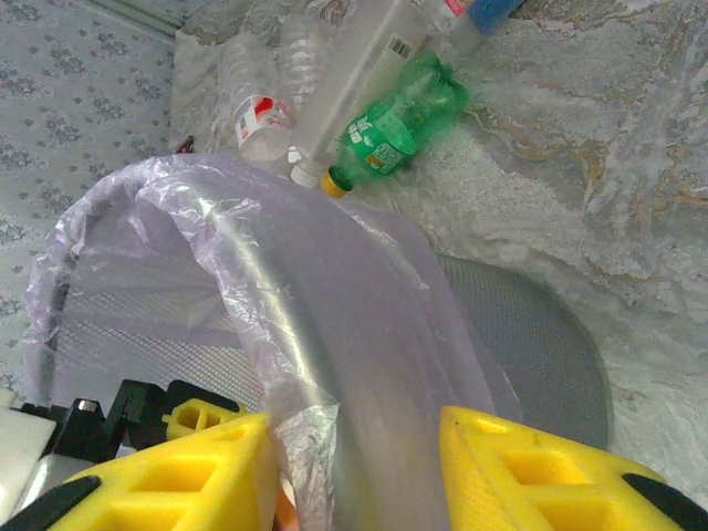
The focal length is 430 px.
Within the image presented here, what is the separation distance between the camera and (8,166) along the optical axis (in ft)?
2.171

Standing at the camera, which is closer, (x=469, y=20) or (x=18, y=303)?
(x=469, y=20)

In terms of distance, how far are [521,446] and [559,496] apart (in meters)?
0.014

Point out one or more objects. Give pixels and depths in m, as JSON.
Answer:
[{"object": "bin", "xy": [278, 288], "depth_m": 0.096}]

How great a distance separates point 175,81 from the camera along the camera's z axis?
0.792 m

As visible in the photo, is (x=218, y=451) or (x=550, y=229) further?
(x=550, y=229)

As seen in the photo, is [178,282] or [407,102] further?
[407,102]

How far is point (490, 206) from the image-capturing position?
1.189 ft

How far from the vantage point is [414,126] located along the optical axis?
14.74 inches

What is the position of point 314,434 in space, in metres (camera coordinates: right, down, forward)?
(-0.008, 0.032, 0.083)

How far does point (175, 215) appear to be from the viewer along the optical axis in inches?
4.66

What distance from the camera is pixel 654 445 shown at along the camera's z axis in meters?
0.277

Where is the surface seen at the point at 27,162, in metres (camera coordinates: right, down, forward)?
(-0.521, -0.165, 0.678)

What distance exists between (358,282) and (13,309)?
0.771 meters

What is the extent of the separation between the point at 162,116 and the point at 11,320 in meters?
0.439

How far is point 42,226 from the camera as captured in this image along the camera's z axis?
69.5cm

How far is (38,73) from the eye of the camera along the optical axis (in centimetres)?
68.5

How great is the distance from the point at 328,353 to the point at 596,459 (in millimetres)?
52
